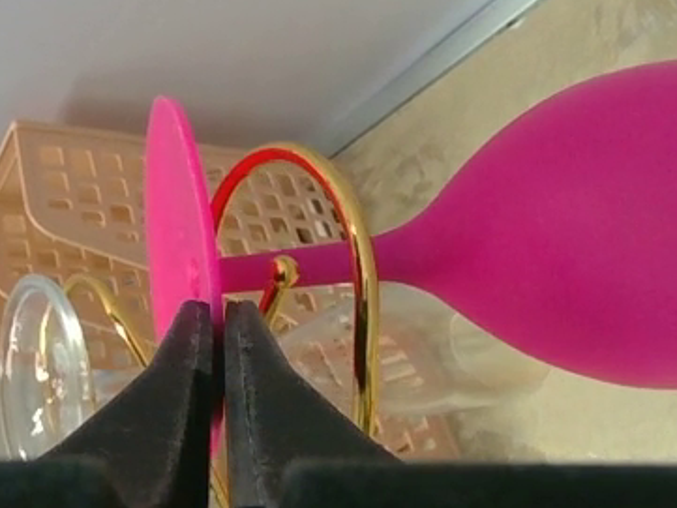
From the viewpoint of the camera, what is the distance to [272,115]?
632 millimetres

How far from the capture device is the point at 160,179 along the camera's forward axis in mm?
173

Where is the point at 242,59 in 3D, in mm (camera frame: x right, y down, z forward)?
(-66, -132, 547)

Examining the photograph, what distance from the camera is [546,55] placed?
1.726 ft

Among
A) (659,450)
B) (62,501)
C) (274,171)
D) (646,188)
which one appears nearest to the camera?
(62,501)

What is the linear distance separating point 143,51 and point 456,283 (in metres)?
0.390

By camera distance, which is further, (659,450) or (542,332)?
(659,450)

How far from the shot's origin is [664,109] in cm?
17.5

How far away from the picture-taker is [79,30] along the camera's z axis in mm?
467

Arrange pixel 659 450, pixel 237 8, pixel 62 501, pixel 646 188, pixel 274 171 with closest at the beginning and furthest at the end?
pixel 62 501 < pixel 646 188 < pixel 659 450 < pixel 237 8 < pixel 274 171

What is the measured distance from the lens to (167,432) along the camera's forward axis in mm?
85

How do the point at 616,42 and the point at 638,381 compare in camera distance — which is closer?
the point at 638,381

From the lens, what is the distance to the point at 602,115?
17.6cm

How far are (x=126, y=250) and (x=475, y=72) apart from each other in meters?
0.265

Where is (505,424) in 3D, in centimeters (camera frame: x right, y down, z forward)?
(10.4, 10.8, 53.9)

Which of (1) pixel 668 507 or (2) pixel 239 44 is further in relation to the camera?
(2) pixel 239 44

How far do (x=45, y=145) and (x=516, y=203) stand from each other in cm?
39.8

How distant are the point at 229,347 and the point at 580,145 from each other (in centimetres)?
9.1

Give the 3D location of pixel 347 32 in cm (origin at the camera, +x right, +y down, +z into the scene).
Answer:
(0.5, -15.0, 55.3)

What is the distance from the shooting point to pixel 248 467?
75mm

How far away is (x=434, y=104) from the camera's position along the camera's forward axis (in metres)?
0.595

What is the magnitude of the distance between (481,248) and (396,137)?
0.461 metres

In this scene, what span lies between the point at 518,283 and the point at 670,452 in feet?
1.085
